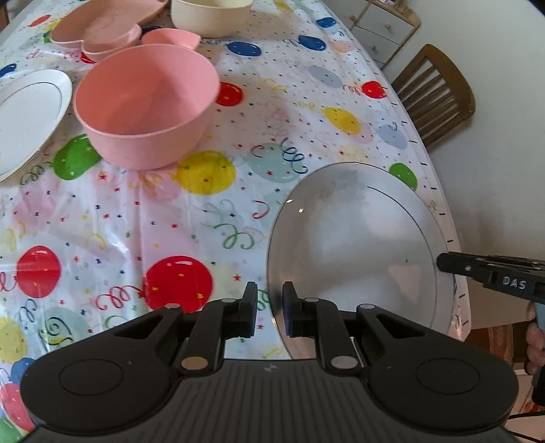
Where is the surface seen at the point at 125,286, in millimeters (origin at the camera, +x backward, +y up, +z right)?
(-153, -41, -100)

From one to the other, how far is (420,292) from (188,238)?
0.689 feet

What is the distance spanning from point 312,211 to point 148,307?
0.458ft

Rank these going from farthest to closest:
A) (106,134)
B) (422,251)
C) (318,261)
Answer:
(422,251) > (318,261) > (106,134)

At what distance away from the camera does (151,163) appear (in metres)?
0.171

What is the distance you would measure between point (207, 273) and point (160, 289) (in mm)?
36

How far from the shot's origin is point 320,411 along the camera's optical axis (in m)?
0.043

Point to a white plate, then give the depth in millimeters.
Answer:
[358,245], 210 millimeters

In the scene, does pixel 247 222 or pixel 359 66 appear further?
pixel 359 66

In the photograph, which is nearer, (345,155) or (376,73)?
(345,155)

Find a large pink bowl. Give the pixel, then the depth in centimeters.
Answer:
(146,105), 20.1 centimeters

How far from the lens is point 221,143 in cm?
21.6

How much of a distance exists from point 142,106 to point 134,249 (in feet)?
0.448

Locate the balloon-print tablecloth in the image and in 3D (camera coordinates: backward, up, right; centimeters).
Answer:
(204, 211), at (-19.1, 1.2, -5.0)

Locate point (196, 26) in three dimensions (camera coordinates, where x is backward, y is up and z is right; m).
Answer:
(-0.235, 0.251, -0.091)

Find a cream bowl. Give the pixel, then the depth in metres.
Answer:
(211, 15), 0.221 metres

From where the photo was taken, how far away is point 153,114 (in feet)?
0.659

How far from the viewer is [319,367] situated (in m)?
0.058

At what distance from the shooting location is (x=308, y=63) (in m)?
0.306

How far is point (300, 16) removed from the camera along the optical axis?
0.366 m

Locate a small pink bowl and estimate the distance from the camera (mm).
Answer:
[170,38], 228 mm

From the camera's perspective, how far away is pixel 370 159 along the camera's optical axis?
0.898 ft
